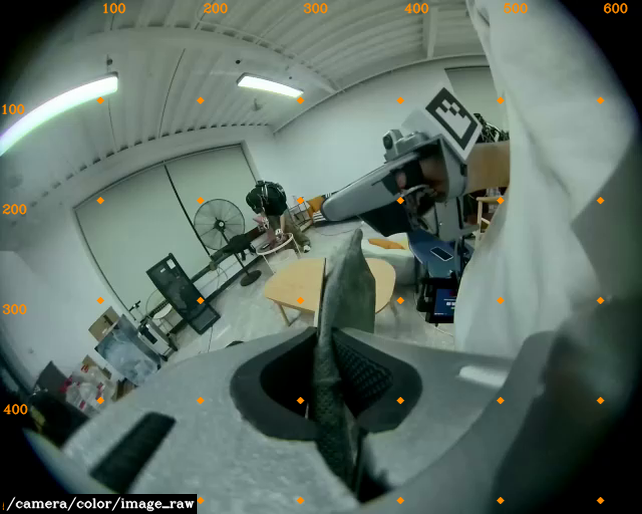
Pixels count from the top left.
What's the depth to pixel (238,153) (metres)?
2.95 m
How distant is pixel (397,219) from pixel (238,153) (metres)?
4.13 m
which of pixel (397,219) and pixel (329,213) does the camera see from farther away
Pixel (397,219)
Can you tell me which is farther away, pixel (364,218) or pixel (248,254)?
Pixel (248,254)
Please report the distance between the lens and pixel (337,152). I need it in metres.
3.05 m
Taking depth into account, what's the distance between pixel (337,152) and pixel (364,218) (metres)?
3.63 m
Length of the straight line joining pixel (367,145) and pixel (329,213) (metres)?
3.50 m
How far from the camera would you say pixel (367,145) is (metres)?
2.69 m
